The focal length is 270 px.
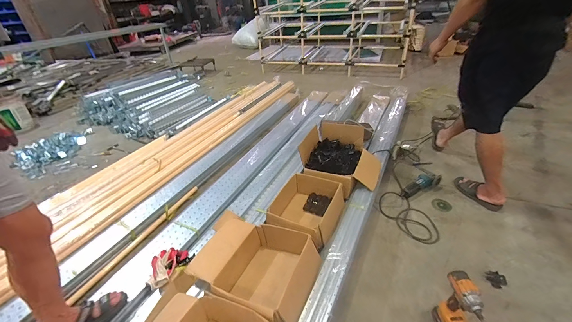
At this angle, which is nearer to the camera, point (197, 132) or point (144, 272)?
point (144, 272)

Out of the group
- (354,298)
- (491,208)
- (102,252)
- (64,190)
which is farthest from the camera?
(64,190)

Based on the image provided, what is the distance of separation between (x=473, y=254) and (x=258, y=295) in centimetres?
99.0

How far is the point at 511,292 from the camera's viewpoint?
106.5cm

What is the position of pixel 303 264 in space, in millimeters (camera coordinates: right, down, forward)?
(64, 388, 998)

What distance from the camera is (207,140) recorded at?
6.489 ft

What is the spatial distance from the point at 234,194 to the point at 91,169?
4.176 feet

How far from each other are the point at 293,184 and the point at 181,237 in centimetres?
61.7

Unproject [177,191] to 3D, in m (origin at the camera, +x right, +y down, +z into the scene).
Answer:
(-0.656, 0.186, 1.608)

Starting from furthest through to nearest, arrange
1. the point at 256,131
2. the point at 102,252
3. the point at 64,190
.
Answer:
the point at 256,131 → the point at 64,190 → the point at 102,252

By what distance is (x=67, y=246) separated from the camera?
51.66 inches

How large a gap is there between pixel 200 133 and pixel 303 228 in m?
1.29

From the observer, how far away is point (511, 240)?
50.35 inches

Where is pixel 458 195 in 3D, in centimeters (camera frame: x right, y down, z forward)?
(99.7, 19.8, 153.6)

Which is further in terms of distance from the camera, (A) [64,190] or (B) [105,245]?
(A) [64,190]

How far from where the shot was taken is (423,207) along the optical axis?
1.49 metres

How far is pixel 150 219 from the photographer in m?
1.45

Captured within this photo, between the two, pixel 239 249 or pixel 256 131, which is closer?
pixel 239 249

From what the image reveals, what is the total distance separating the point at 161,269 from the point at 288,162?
3.116 ft

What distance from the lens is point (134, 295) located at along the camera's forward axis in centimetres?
105.6

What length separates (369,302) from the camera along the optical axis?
1065 millimetres

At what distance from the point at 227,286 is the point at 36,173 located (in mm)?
1944

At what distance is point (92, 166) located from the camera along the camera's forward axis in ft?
6.72
